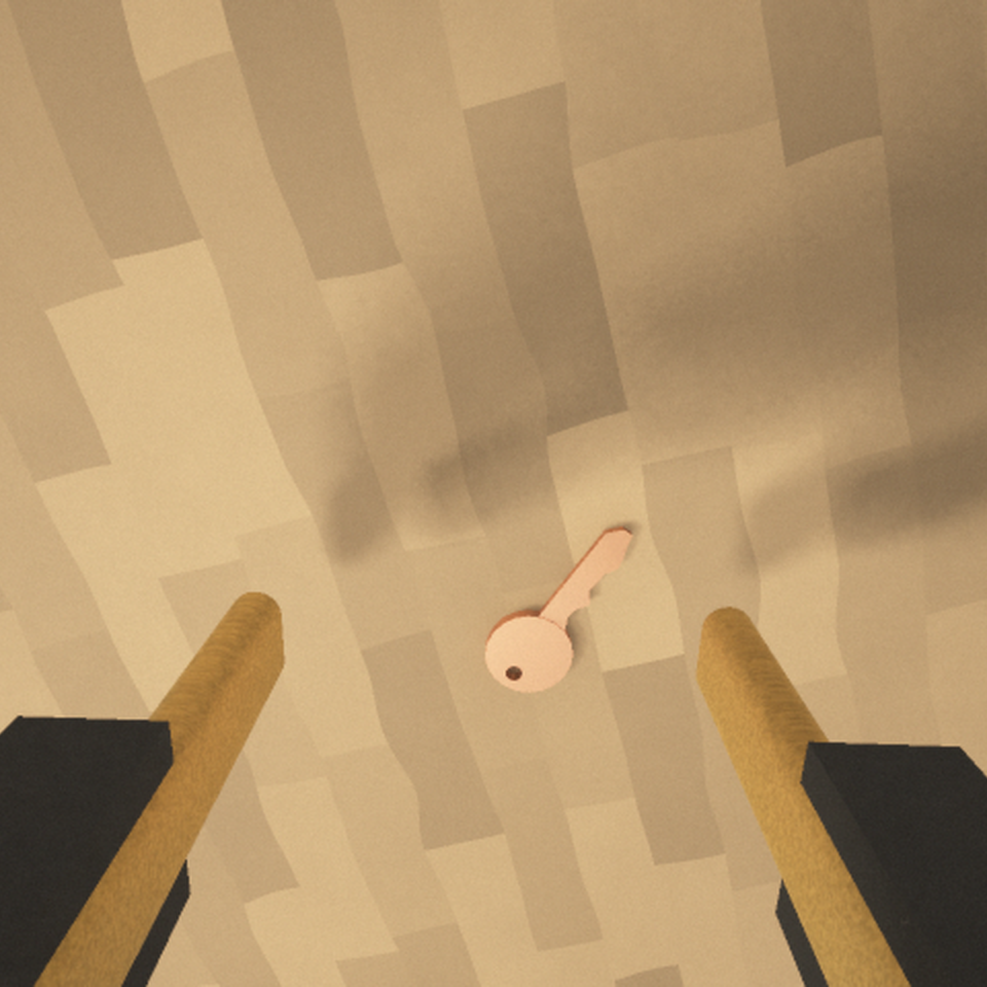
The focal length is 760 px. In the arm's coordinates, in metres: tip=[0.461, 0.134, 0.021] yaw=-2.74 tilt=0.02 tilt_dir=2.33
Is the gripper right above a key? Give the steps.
Key: pixel (545, 628)
Where the gripper would land: (492, 570)
Offset right in the image ≈ 0.013 m
Offset up in the image ≈ -0.013 m
Image right, in the arm's axes = (cos(yaw), sin(yaw)) = (cos(-2.74), sin(-2.74)) = (-0.920, -0.391)
Image up, in the arm's axes = (-sin(yaw), cos(yaw)) = (0.391, -0.920)
Move = offset right × image right + offset up × image up = 0.013 × (-0.920, -0.391) + (-0.013) × (0.391, -0.920) = (-0.017, 0.007) m
Target = tip + move = (0.461, 0.134) + (-0.017, 0.007) = (0.444, 0.141) m
Distance to move = √((-0.017)² + 0.007²) = 0.018 m
Lined up (within 0.02 m)? 0.018 < 0.02, so yes
